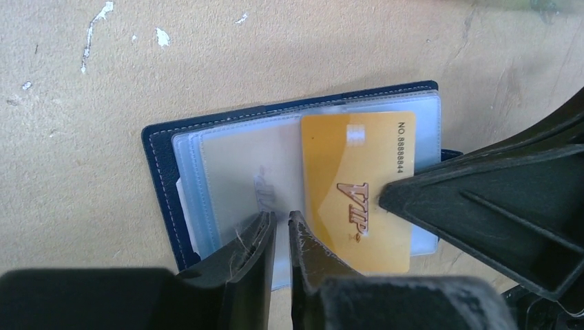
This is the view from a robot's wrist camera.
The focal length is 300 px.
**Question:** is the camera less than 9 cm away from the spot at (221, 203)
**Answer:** nope

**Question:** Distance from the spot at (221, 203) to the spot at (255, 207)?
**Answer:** 1.7 cm

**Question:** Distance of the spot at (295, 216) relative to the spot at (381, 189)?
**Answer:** 4.6 cm

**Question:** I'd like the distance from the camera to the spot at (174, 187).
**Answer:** 13.4 cm

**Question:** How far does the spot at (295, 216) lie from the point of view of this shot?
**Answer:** 13.2 cm

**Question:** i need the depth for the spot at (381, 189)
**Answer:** 14.6 cm

